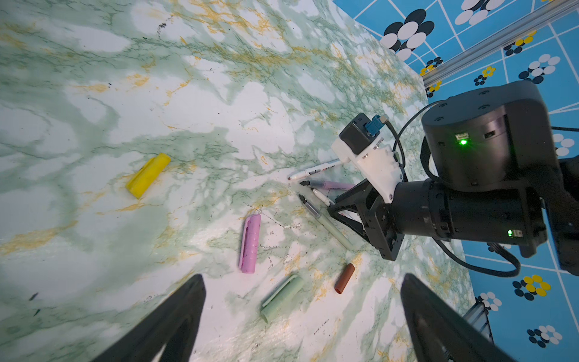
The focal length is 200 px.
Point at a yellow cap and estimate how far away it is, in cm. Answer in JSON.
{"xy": [148, 175], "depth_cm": 17.8}
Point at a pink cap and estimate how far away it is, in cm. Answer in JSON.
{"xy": [249, 243], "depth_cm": 21.8}
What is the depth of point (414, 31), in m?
0.609
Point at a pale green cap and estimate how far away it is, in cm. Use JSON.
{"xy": [282, 298], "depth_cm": 22.6}
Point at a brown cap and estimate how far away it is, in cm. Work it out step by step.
Location: (344, 277)
Opposite edges: (336, 291), (352, 263)
Apparent span = sqrt((352 - 336)^2 + (291 - 263)^2) = 32 px
Actual span: about 4.4 cm
Distance = focal length * actual span / apparent span = 200 * 4.4 / 32 = 27.5 cm
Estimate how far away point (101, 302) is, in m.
0.150
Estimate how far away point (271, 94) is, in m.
0.295
